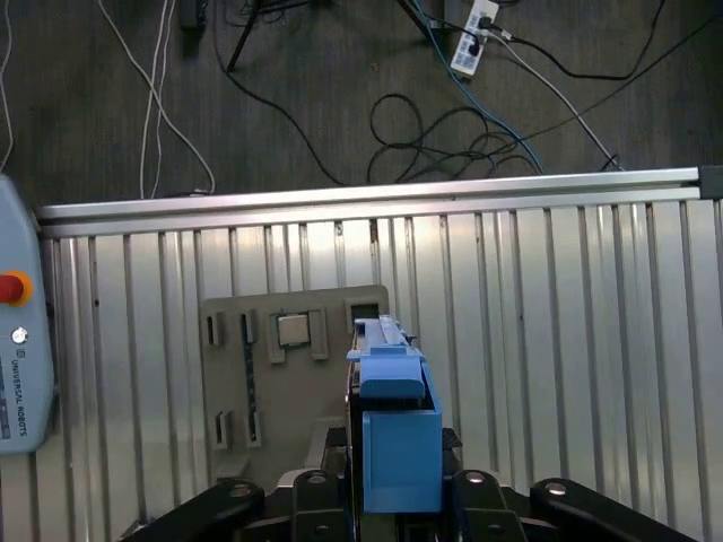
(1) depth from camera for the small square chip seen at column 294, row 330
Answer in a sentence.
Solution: The small square chip seen at column 294, row 330 lies at roughly 488 millimeters from the camera.
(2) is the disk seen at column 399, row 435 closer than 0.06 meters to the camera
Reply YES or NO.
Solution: NO.
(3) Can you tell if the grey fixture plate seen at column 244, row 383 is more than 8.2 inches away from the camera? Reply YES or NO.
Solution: YES.
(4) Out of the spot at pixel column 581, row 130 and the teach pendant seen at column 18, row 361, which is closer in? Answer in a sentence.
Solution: Between the spot at pixel column 581, row 130 and the teach pendant seen at column 18, row 361, the one more in the foreground is the teach pendant seen at column 18, row 361.
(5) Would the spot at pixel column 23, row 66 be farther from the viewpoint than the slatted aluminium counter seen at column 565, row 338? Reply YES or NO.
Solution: YES.
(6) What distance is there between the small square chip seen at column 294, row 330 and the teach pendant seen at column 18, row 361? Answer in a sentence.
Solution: The small square chip seen at column 294, row 330 and the teach pendant seen at column 18, row 361 sit about 288 millimeters from each other.
